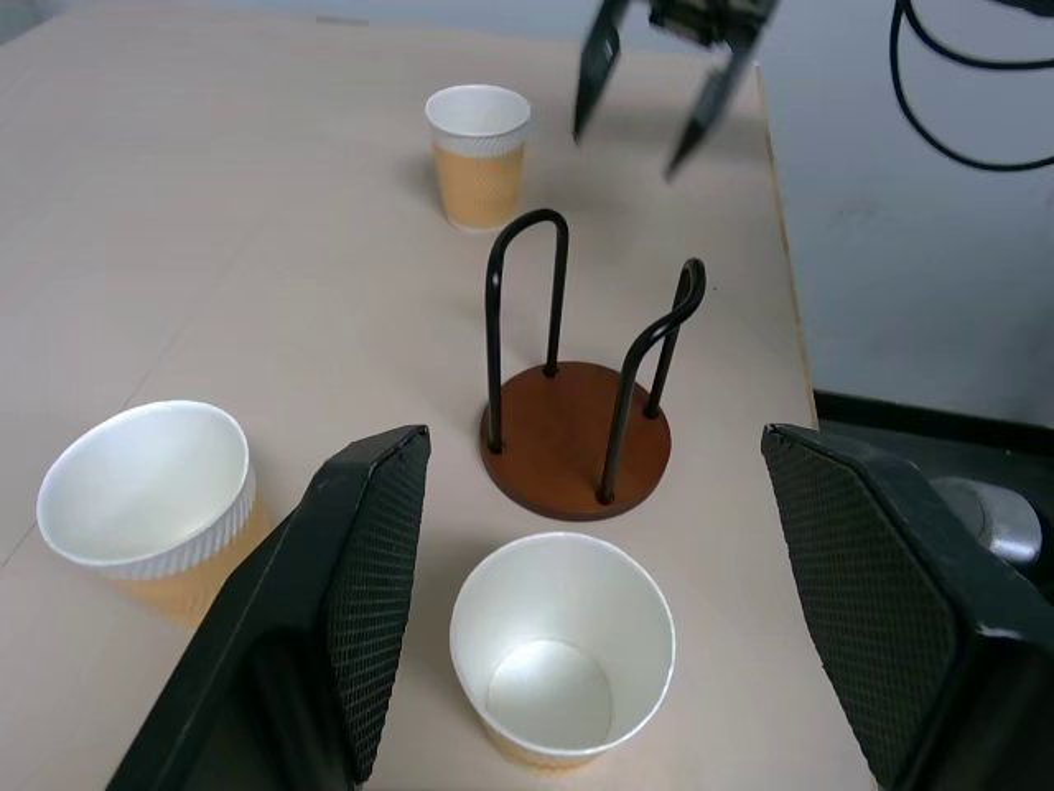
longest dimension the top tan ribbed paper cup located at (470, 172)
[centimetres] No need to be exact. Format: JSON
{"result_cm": 10}
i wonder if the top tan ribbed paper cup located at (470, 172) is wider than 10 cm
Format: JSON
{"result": false}
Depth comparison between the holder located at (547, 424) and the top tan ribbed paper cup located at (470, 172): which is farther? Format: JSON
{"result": "top tan ribbed paper cup"}
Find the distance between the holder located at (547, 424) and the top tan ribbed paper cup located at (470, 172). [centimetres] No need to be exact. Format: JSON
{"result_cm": 20}
